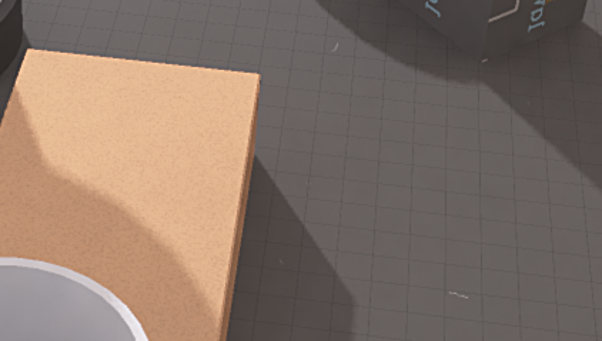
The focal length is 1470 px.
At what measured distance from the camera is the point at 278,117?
24.65 inches

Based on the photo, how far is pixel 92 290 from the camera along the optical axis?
40.6cm

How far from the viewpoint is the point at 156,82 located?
570 mm

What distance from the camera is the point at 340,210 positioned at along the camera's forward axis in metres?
0.586

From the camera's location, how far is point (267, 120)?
62.4 cm

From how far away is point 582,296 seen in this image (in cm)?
56.3
